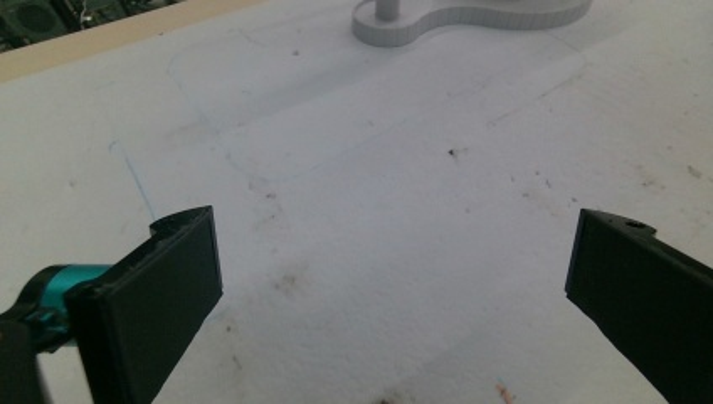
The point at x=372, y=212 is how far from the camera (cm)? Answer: 20.3 centimeters
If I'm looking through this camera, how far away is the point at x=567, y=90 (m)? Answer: 0.267 meters
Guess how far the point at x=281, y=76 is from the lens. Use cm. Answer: 27.7 centimeters
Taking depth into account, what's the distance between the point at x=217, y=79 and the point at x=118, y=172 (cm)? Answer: 10.0 centimeters
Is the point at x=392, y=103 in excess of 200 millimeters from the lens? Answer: yes
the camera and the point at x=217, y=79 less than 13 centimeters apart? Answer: no
